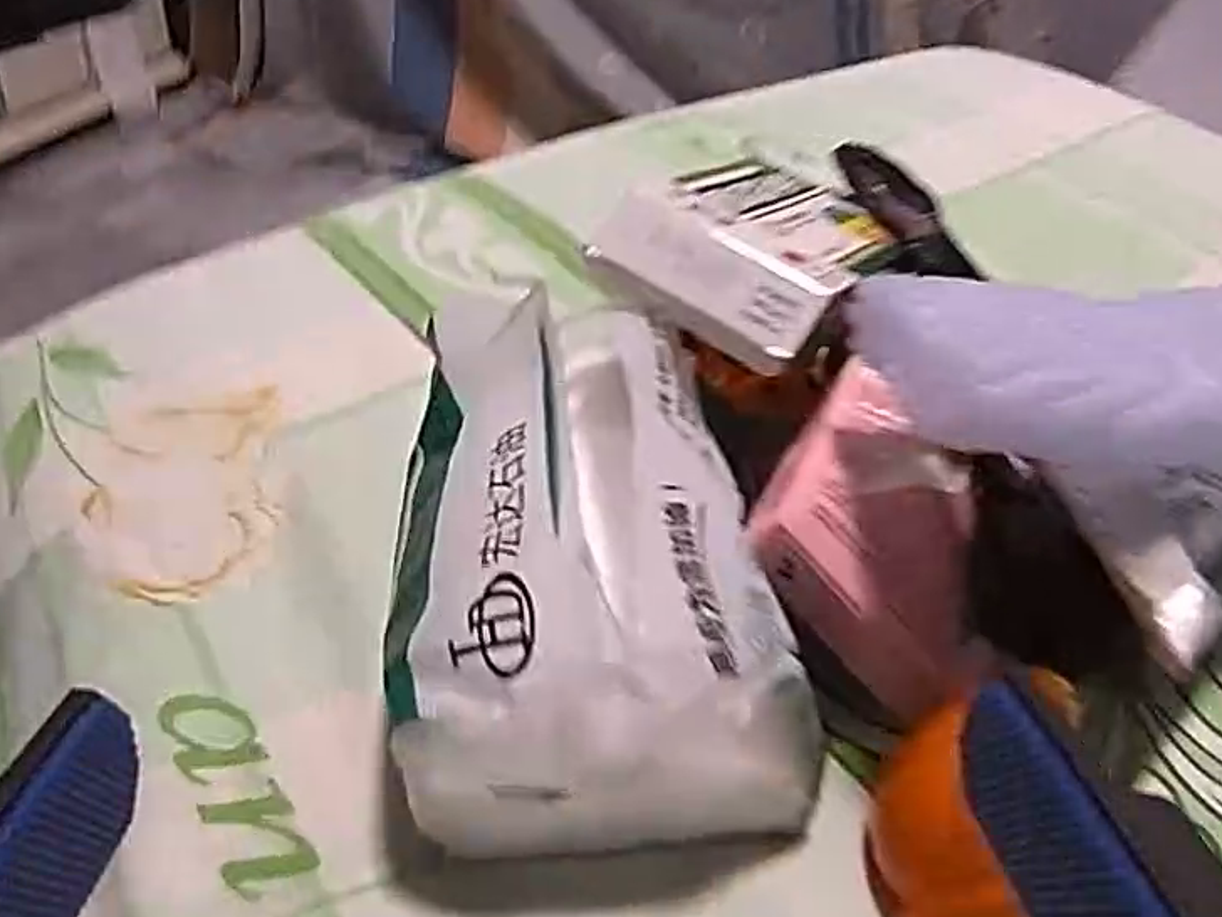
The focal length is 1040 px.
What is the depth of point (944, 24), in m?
1.341
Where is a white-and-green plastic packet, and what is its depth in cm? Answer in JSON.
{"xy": [600, 592], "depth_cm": 21.4}
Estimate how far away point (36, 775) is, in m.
0.090
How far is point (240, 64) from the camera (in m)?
2.287
